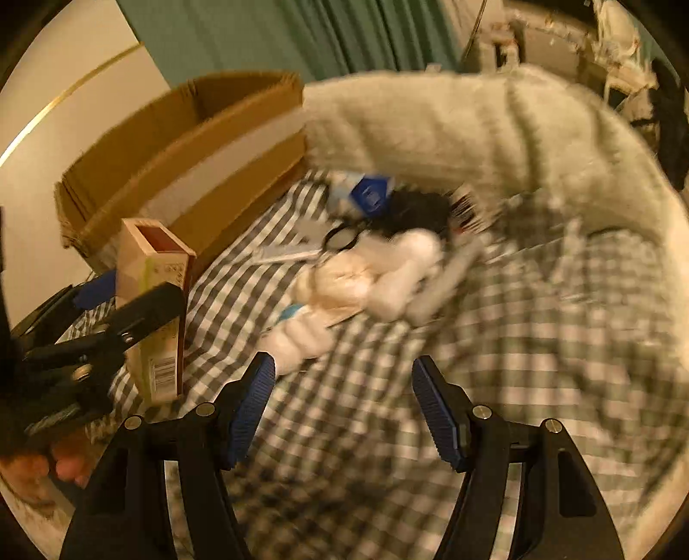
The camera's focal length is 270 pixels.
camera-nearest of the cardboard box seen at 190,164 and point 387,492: point 387,492
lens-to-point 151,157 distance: 29.2 cm
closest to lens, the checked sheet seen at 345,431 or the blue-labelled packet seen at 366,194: the checked sheet
